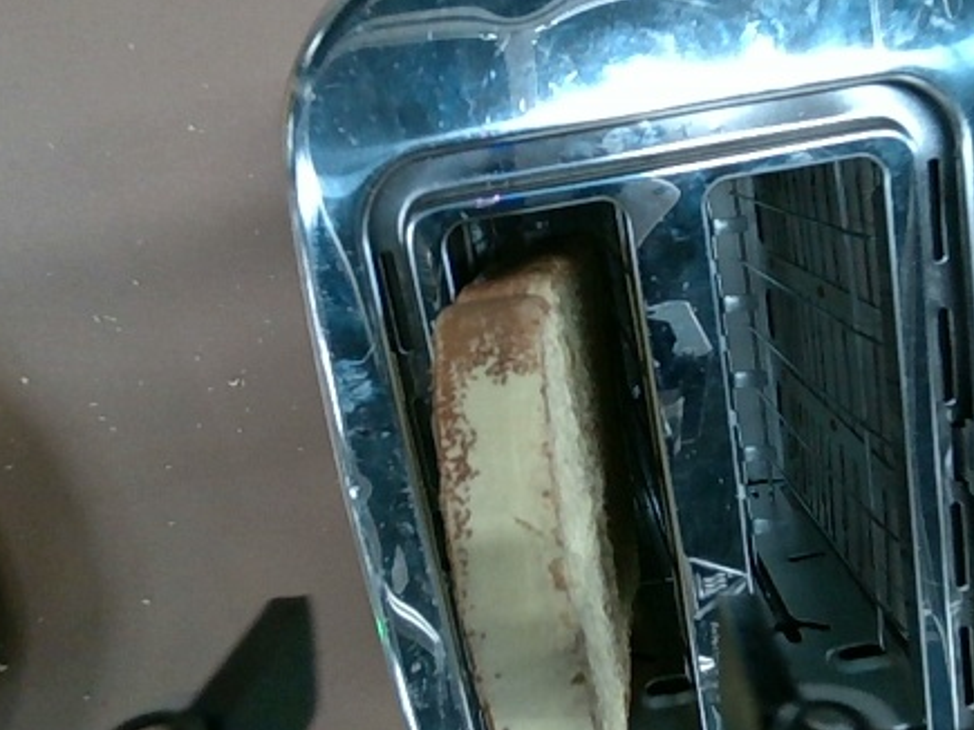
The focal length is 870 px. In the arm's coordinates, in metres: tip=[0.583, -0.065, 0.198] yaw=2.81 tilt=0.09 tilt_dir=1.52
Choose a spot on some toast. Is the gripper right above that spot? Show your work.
Toast: pixel (536, 529)
Going straight down, the gripper lands at: (514, 625)
Offset right in the image ≈ 0.004 m
Offset up in the image ≈ 0.029 m
Image right, in the arm's axes = (cos(yaw), sin(yaw)) = (cos(2.81), sin(2.81)) = (-0.946, 0.326)
Image up, in the arm's axes = (-sin(yaw), cos(yaw)) = (-0.326, -0.946)
Move = offset right × image right + offset up × image up = 0.004 × (-0.946, 0.326) + 0.029 × (-0.326, -0.946) = (-0.013, -0.026) m
New position = tip + move = (0.583, -0.065) + (-0.013, -0.026) = (0.570, -0.091) m
Length of the move = √((-0.013)² + (-0.026)²) = 0.029 m
Lined up (within 0.02 m)? 0.029 ≥ 0.02, so no
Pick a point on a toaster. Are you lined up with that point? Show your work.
Toaster: pixel (657, 36)
Going straight down, the gripper lands at: (514, 625)
Offset right in the image ≈ 0.028 m
Offset up in the image ≈ 0.109 m
Image right, in the arm's axes = (cos(yaw), sin(yaw)) = (cos(2.81), sin(2.81)) = (-0.946, 0.326)
Image up, in the arm's axes = (-sin(yaw), cos(yaw)) = (-0.326, -0.946)
Move = offset right × image right + offset up × image up = 0.028 × (-0.946, 0.326) + 0.109 × (-0.326, -0.946) = (-0.062, -0.094) m
New position = tip + move = (0.583, -0.065) + (-0.062, -0.094) = (0.521, -0.159) m
Length of the move = √((-0.062)² + (-0.094)²) = 0.113 m
Lined up (within 0.02 m)? 0.113 ≥ 0.02, so no
